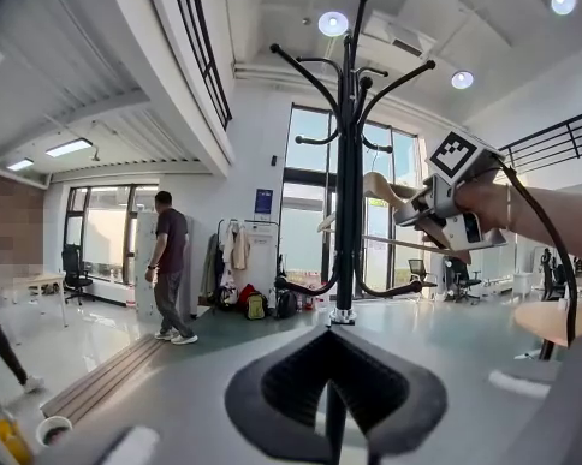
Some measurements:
Give me the range from the camera to the point at (197, 252). No need to be exact.
3.0 m.
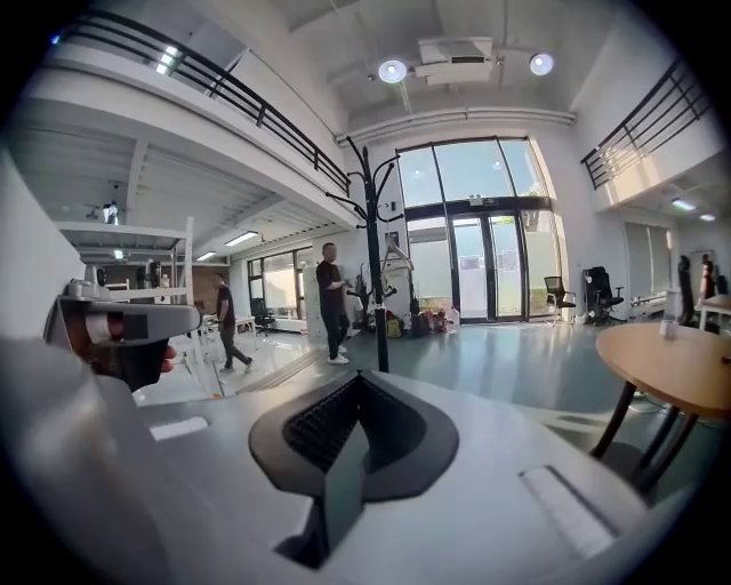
Give me the range from the camera to the point at (382, 357). No need to be exact.
0.7 m.
